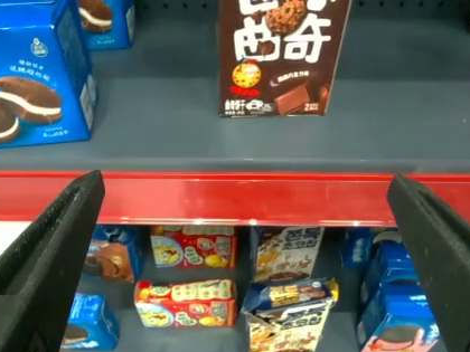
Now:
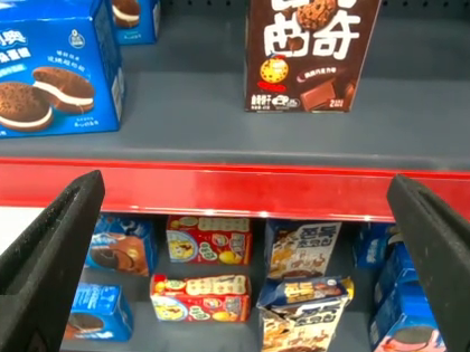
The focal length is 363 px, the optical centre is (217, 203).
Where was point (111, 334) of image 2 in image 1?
[96, 343]
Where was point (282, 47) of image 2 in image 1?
[253, 51]
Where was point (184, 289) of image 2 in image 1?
[169, 296]
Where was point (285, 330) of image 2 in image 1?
[272, 333]
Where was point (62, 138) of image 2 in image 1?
[30, 149]
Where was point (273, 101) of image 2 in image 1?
[247, 105]
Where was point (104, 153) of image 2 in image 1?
[77, 164]
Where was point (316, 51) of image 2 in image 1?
[287, 55]
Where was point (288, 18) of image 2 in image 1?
[257, 22]
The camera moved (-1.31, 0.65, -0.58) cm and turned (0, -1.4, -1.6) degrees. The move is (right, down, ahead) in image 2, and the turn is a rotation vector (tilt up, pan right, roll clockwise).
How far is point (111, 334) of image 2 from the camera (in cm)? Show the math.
Same point in image 1: (96, 343)
Lens distortion: small
Corrected for the turn = (96, 343) rotated by (0, 1.4, 1.6) degrees = (102, 339)
Disparity in x = 102 - 111 = -9 px, too small to triangulate
Estimated depth: about 57.9 cm
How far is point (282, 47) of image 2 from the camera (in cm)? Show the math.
Same point in image 1: (253, 51)
Lens distortion: small
Corrected for the turn = (253, 51) rotated by (0, 1.4, 1.6) degrees = (266, 52)
Disparity in x = 266 - 282 = -16 px
Pixels from centre = 266 - 217 = 49 px
Depth = (focal length * move right - pixels from centre * move ahead) / disparity = (363 * (-1.31) - 49 * (-0.58)) / (-16) = (-475.53 - (-28.42)) / (-16) = -447.11 / (-16) = 27.9 cm
